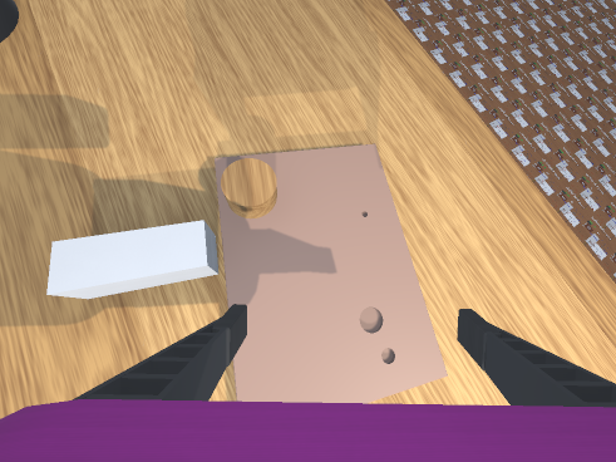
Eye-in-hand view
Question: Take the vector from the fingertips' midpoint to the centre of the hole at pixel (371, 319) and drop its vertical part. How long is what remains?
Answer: ~0.029 meters

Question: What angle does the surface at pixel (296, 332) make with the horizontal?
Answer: ~0°

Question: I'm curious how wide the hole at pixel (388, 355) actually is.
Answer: ~0.009 meters

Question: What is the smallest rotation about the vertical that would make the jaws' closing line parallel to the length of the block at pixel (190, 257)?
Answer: ~14°

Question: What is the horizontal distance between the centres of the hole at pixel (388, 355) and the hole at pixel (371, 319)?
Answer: ~0.023 meters

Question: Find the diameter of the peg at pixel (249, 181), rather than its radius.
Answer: ~0.033 meters

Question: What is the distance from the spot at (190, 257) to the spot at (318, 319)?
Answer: ~0.083 meters

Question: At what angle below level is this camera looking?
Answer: ~72°

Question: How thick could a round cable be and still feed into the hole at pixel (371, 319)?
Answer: ~0.016 meters

